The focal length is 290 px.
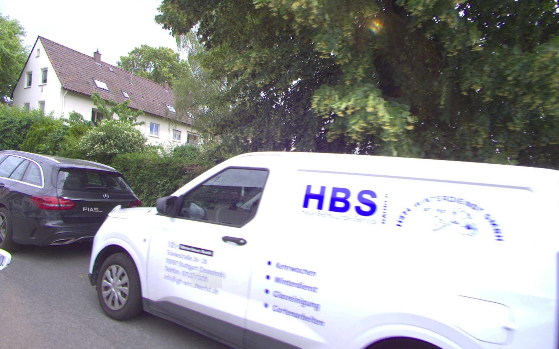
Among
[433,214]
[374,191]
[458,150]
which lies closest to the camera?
[433,214]

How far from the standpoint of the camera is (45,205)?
384cm

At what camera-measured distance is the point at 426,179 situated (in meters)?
1.85

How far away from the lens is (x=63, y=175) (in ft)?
13.4

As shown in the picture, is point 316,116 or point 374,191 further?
point 316,116

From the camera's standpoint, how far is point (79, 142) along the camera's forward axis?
1091 cm

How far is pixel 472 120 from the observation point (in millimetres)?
3625

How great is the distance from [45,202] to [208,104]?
496 centimetres

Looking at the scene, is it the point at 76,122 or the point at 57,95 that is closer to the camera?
the point at 76,122

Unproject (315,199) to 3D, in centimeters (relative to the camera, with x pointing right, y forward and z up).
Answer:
(25, 210, -12)

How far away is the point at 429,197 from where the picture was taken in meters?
1.81

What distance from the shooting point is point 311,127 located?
4.17 m

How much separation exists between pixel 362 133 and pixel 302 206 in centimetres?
154

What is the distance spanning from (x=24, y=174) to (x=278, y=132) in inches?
153

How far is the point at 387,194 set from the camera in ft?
6.20

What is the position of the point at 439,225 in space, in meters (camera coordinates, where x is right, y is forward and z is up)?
(0.95, 1.72, -0.25)

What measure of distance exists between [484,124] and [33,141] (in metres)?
16.8

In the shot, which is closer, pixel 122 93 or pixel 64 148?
pixel 64 148

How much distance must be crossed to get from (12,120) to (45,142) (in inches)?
131

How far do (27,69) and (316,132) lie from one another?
33.9 metres

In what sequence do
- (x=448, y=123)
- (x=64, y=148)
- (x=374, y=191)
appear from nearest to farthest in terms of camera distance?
(x=374, y=191) < (x=448, y=123) < (x=64, y=148)

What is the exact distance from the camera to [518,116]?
11.3 feet

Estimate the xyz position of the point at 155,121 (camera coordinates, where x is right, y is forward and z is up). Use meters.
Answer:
(-13.78, 31.46, 6.42)
